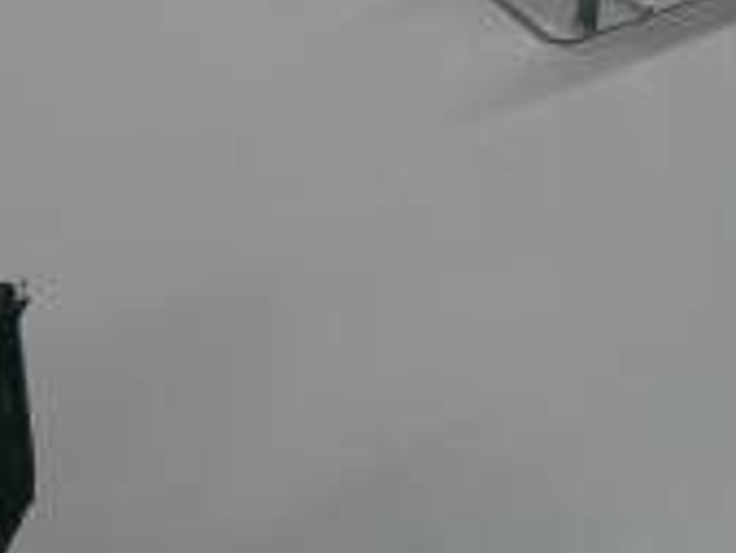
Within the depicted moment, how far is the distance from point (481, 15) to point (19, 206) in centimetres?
17.5

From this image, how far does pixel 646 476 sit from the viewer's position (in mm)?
215

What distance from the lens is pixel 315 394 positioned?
22.4 cm

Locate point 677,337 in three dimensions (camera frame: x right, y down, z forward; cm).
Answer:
(7.8, 1.6, 24.5)

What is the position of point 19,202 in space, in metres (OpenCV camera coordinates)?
(-0.097, -0.021, 0.258)

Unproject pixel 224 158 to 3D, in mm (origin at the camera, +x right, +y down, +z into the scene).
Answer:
(-43, -35, 278)

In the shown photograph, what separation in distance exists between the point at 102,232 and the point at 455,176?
4.03 inches

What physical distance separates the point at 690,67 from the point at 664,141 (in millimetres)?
44

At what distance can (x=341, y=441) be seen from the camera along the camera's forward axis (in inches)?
8.46

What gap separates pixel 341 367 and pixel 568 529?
0.064 m

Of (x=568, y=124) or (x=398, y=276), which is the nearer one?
(x=398, y=276)

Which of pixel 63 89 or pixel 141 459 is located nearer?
pixel 141 459

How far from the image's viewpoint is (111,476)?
0.670 ft

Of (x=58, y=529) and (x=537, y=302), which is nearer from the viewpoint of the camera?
(x=58, y=529)

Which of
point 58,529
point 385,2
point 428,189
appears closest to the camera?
point 58,529

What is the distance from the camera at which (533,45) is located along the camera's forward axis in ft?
1.078

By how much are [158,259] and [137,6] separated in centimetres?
12.3

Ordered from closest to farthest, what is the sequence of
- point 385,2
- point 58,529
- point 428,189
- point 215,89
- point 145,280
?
point 58,529 → point 145,280 → point 428,189 → point 215,89 → point 385,2

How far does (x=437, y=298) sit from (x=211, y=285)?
5.9 cm

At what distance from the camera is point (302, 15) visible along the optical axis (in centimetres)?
33.1

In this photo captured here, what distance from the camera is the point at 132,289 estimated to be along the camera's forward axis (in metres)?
0.240

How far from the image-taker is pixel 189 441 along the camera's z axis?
0.212 meters

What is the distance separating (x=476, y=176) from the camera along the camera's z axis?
0.280 m
